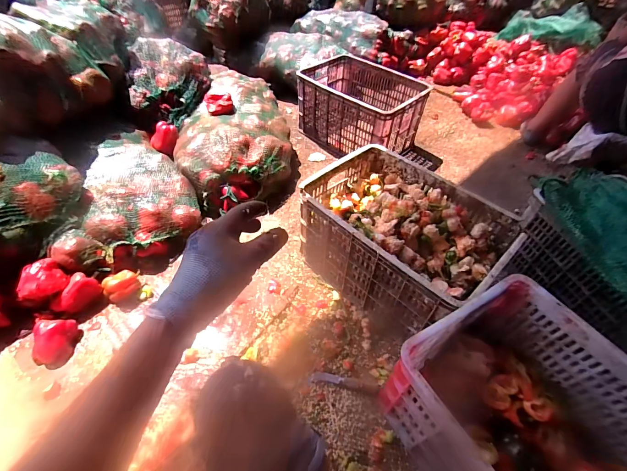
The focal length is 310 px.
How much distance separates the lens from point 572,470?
589 mm

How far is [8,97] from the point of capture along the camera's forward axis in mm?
904

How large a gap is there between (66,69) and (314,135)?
3.251ft

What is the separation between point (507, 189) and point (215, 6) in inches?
69.61

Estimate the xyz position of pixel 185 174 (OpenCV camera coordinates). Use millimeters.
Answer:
(-465, -221, 1132)

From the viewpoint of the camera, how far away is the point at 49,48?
40.07 inches

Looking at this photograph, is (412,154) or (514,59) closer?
(412,154)

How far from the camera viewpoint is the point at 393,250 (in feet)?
2.560

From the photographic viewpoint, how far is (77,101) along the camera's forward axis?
1.097 m

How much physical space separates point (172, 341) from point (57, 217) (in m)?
0.944

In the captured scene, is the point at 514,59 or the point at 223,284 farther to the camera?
the point at 514,59

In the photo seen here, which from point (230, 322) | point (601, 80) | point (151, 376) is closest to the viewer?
point (151, 376)

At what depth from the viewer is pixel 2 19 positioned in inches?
38.11

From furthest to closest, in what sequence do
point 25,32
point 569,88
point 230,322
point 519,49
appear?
1. point 519,49
2. point 569,88
3. point 25,32
4. point 230,322

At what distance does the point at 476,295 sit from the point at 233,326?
629mm

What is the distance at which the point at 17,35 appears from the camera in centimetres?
92.5

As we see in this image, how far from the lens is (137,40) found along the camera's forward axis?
1.380 m

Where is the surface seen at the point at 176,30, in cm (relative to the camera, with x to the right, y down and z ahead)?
(-94.2, -140.4, 213.0)

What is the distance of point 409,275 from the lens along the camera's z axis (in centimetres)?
67.9

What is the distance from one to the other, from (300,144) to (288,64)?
0.598 meters

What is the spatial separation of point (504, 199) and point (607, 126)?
0.397 m

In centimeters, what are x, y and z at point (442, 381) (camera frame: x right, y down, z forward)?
(30.1, 33.9, 72.2)

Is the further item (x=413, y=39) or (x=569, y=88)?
(x=413, y=39)
